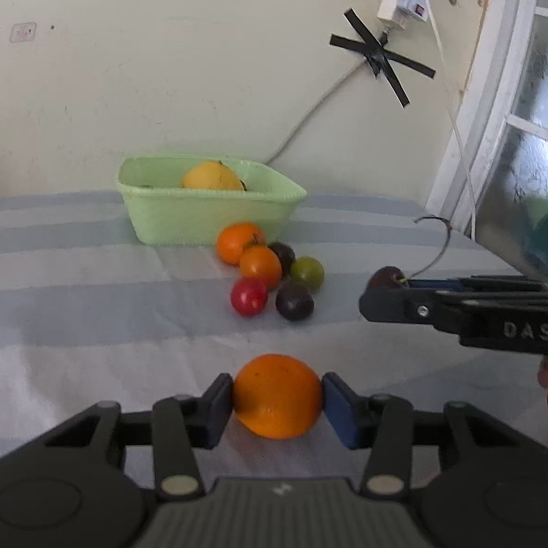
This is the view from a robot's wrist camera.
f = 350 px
The real width of the orange near (277, 396) is roughly three centimetres.
Relative to the camera, the bed near (39, 316) sits at a depth of seventeen centimetres.
From where the picture was taken, the orange near (277, 396) is about thirteen centimetres away.
